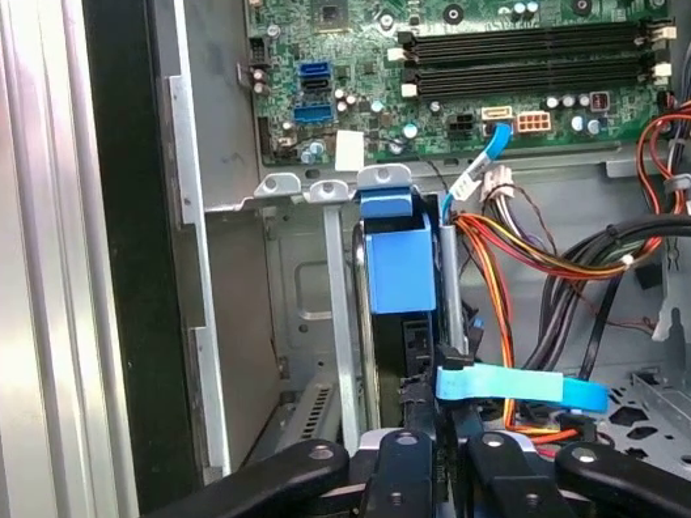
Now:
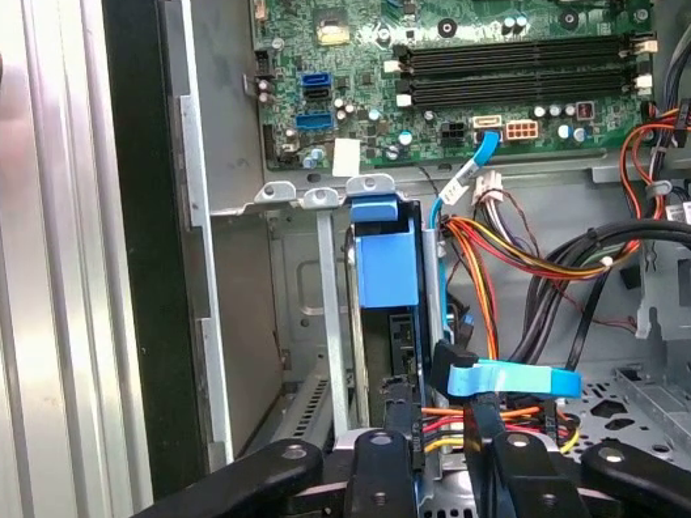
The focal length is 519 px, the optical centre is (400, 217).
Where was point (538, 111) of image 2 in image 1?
[551, 102]
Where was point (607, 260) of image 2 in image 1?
[628, 259]
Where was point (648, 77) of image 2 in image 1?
[666, 66]
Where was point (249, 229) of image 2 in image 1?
[243, 229]
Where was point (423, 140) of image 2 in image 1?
[428, 133]
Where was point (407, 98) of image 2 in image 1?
[412, 88]
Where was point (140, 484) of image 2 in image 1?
[127, 507]
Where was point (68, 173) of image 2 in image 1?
[48, 170]
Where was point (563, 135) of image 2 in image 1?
[576, 127]
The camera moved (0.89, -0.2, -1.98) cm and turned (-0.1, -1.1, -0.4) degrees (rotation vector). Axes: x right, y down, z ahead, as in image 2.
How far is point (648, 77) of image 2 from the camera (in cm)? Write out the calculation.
Same point in image 1: (666, 66)
Lens distortion: small
Without the rotation = (666, 66) rotated by (0.1, 1.1, 0.4) degrees = (680, 65)
Shift in x = 680 - 648 = 32 px
Pixels from centre = 680 - 400 = 280 px
Depth = (focal length * move right - pixels from centre * move ahead) / shift = (519 * 0.89 - 280 * (-1.98)) / 32 = (461.91 - (-554.4)) / 32 = 1016.31 / 32 = 31.8 cm
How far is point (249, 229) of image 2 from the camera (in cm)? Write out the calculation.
Same point in image 1: (243, 229)
Lens distortion: small
Without the rotation = (243, 229) rotated by (0.1, 1.1, 0.4) degrees = (254, 227)
Shift in x = 254 - 249 = 5 px, too small to triangulate
Depth: about 31.3 cm
